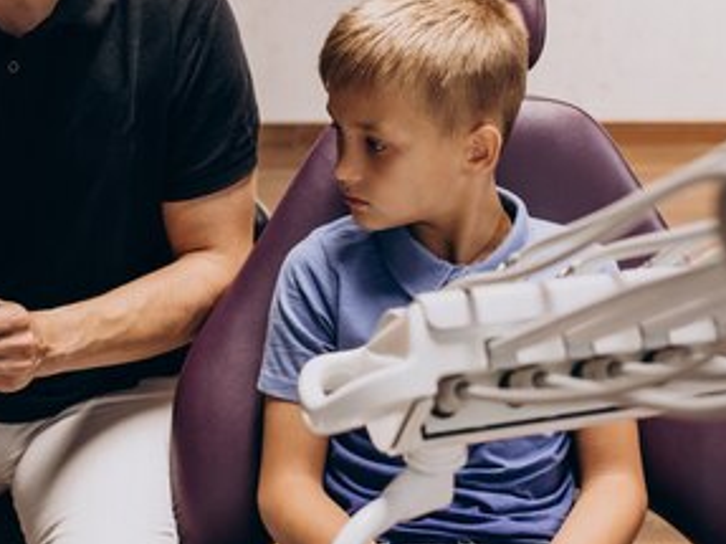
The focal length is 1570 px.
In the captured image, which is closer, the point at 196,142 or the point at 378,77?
the point at 378,77

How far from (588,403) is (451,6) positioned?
0.75 m

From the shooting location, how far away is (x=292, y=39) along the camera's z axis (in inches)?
158

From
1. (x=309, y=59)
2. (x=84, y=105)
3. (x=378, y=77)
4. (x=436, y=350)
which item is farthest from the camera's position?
(x=309, y=59)

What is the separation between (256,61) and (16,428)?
245 cm

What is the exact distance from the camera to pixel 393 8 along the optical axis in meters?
1.40

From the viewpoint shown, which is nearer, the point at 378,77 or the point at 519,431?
the point at 519,431

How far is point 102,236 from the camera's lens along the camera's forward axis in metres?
1.69

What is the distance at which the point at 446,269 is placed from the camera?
148cm

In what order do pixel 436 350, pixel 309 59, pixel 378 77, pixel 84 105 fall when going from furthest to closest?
pixel 309 59, pixel 84 105, pixel 378 77, pixel 436 350

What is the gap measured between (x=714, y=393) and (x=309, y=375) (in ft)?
0.70

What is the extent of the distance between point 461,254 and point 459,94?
0.17 metres

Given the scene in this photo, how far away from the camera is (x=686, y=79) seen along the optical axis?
13.5 ft

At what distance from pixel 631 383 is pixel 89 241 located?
108 centimetres

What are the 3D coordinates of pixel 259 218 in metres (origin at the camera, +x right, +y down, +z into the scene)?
(-0.12, -0.06, 1.80)

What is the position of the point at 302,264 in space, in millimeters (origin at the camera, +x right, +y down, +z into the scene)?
(-58, -7, 1495)

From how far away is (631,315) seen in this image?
2.33ft

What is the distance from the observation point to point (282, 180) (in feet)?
12.6

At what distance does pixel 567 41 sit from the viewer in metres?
4.06

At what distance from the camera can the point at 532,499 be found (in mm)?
1477

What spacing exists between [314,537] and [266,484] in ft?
0.29

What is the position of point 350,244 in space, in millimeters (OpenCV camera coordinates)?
(-12, -27, 1502)

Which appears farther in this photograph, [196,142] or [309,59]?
[309,59]
